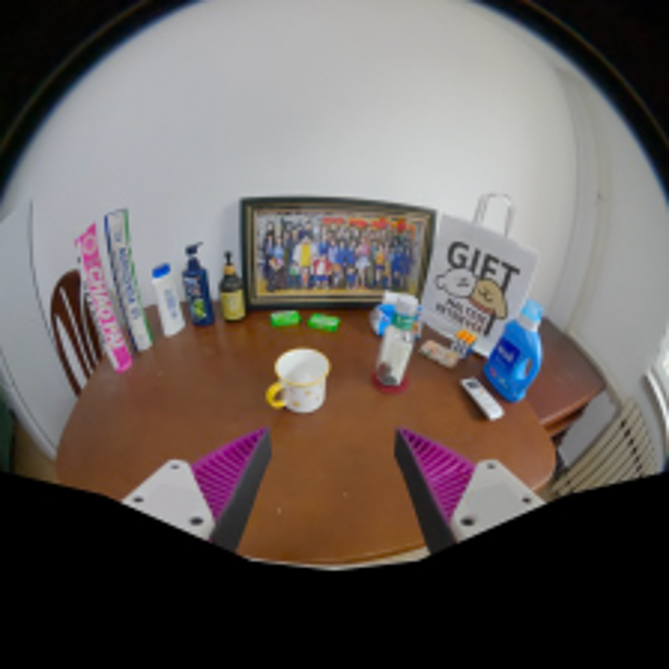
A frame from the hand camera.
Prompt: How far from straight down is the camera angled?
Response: 55 degrees.

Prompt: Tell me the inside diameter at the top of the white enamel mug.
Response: 0.09 m.

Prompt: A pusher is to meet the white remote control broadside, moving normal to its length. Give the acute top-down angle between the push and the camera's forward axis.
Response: 77 degrees.

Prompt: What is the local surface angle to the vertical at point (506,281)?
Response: 2 degrees.

